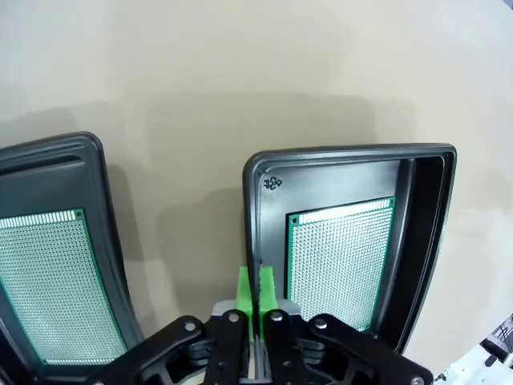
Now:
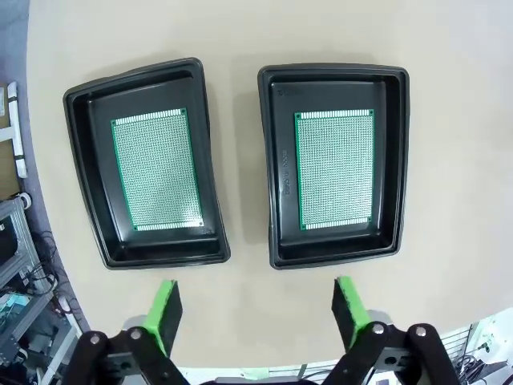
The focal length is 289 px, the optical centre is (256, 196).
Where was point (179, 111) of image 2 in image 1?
[72, 214]
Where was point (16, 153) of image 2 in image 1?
out of view
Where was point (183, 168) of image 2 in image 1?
[91, 296]
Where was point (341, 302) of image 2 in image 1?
on the gripper
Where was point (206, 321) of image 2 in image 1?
out of view
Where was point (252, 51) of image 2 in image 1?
[188, 112]
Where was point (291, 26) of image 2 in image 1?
[254, 69]
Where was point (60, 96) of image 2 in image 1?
out of view
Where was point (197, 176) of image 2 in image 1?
[112, 306]
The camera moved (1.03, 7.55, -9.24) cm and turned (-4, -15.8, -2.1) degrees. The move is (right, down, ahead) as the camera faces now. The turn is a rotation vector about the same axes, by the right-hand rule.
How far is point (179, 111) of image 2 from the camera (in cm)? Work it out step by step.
Match in image 1: (72, 214)
Lens distortion: too large to triangulate
Depth ≈ 25.4 cm
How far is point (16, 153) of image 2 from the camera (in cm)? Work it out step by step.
Match in image 1: out of view, so can't triangulate
Depth ≈ 108.6 cm
